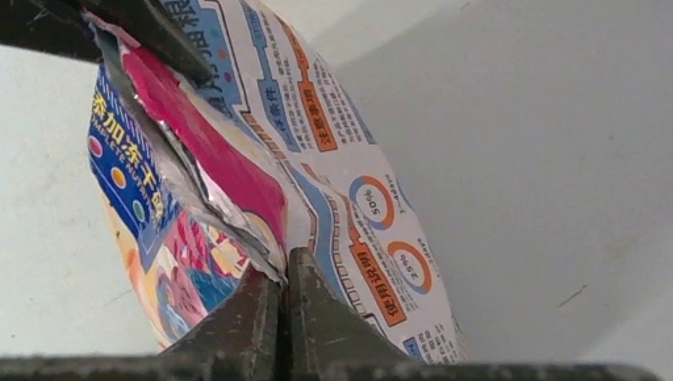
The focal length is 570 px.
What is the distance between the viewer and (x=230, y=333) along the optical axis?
0.291 ft

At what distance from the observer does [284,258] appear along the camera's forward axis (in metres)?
0.128

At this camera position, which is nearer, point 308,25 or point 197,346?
point 197,346

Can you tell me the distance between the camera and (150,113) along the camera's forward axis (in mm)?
128

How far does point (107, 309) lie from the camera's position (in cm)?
41.7

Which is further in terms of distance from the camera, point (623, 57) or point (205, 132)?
point (623, 57)

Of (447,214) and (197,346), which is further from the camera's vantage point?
(447,214)

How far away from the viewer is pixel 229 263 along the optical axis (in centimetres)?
17.3

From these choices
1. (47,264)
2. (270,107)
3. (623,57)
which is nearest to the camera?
(270,107)

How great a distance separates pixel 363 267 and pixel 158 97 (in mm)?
111

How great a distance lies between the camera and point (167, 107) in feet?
0.419

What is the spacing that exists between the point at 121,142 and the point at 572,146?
1.124 feet

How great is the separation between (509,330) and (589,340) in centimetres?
5.5

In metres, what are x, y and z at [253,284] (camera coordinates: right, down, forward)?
(-0.017, 0.019, 0.114)

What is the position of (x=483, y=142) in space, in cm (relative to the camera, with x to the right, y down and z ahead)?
(11.1, -3.7, 44.5)

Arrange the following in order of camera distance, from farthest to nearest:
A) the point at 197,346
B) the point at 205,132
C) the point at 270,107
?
the point at 270,107 > the point at 205,132 > the point at 197,346

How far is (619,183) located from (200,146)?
0.393m

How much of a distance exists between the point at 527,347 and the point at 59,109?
0.409m

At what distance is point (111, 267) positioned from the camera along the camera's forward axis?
1.393ft

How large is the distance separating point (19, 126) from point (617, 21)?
1.624 ft

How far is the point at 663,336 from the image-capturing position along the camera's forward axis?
1.349 ft

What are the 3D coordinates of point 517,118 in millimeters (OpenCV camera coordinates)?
(138, -55, 449)

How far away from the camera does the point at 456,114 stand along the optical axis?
45.0 cm
